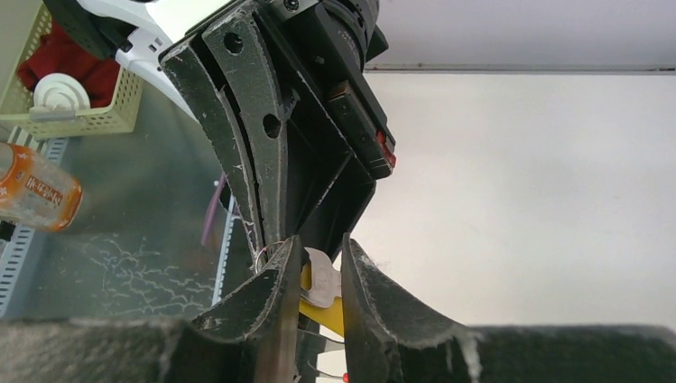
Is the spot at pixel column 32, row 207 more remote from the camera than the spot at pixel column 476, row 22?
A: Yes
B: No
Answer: B: No
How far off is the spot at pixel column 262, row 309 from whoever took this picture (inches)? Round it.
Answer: 3 inches
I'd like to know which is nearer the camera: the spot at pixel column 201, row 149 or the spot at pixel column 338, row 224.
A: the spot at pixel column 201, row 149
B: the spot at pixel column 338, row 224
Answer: B: the spot at pixel column 338, row 224
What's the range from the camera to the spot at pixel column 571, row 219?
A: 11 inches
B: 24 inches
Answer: B: 24 inches
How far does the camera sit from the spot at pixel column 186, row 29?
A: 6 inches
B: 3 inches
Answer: A: 6 inches
